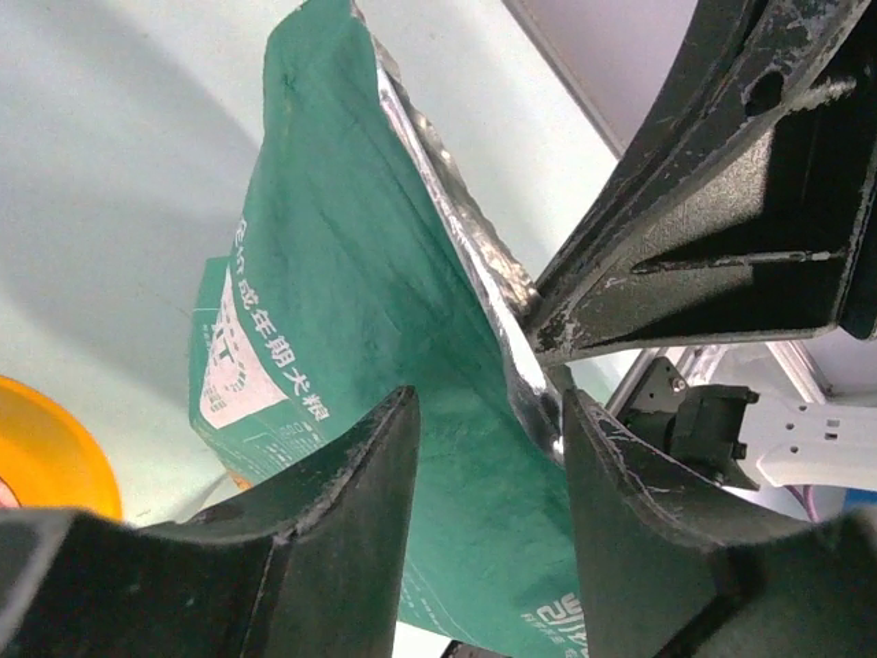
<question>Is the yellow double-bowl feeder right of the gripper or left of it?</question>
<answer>left</answer>
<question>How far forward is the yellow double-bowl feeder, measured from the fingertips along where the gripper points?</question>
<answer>6.9 centimeters</answer>
